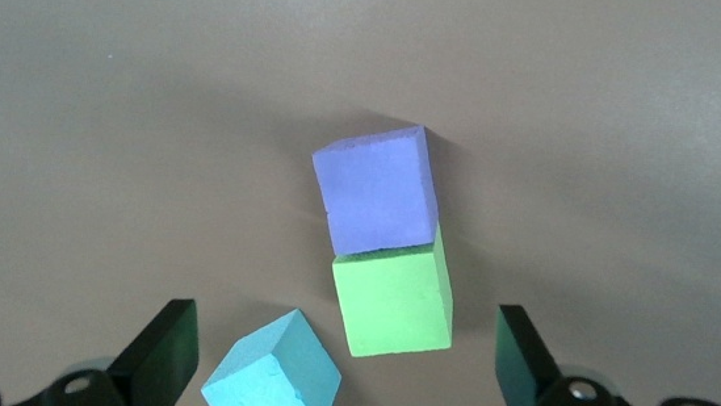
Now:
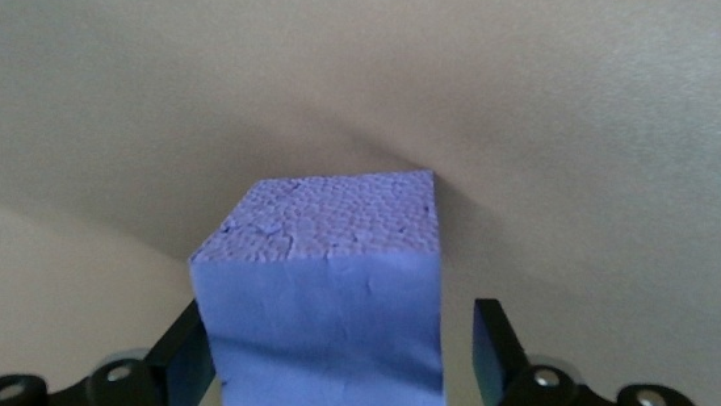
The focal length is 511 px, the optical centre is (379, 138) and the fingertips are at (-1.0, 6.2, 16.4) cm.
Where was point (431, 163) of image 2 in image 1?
[422, 125]
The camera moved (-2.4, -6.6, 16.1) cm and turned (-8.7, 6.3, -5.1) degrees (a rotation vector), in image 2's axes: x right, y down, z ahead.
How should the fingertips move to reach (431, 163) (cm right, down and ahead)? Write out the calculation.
In image 1: (422, 125)
Lens distortion: small
Corrected for the turn = (422, 125) rotated by (8.7, -6.3, 5.1) degrees = (370, 48)
Parallax in y = 48 - 163 = -115 px
Pixels from centre = 48 - 138 = -90 px
Depth = (focal length * move down - pixels from centre * move ahead) / parallax = (511 * (-6.6) - (-90) * 16.1) / (-115) = (-3372.6 - (-1449)) / (-115) = -1923.6 / (-115) = 16.7 cm
Right of the camera = (x - centre x) * depth / focal length = (431 - 379) * 16.7 / 511 = 1.7 cm
Down from the camera = (y - centre y) * depth / focal length = (163 - 138) * 16.7 / 511 = 0.8 cm
Offset = (right, down, depth) - fingertips = (1.7, 0.8, 16.7) - (-1.0, 6.2, 16.4) = (2.7, -5.4, 0.3) cm
Between the fingers? no
